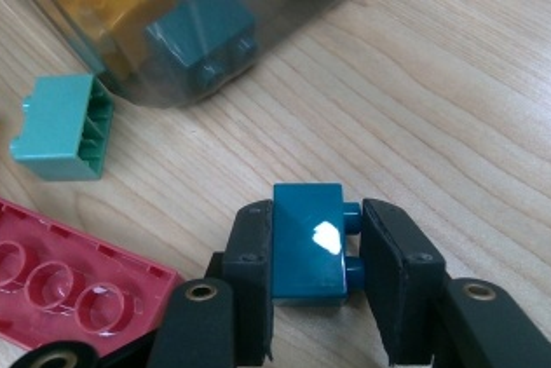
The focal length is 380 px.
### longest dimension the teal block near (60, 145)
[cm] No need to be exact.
4 centimeters

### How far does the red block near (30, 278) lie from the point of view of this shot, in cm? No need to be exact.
10 centimeters

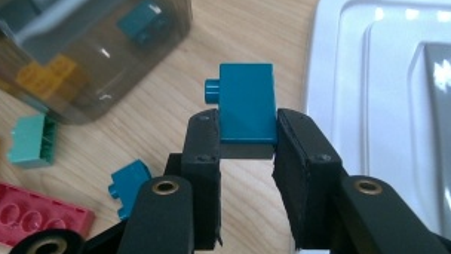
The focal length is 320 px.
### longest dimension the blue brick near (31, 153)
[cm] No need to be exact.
3 centimeters

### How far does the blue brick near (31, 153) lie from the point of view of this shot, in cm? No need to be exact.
20 centimeters

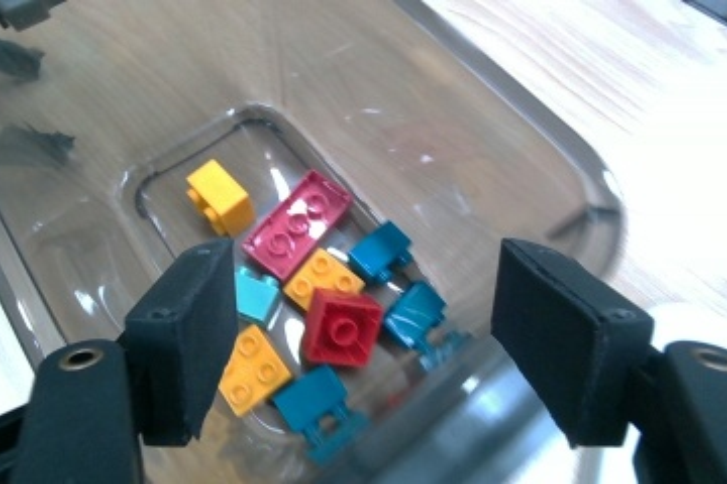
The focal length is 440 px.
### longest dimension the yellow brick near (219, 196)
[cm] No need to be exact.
4 centimeters

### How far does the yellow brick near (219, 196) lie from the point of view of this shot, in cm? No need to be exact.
23 centimeters

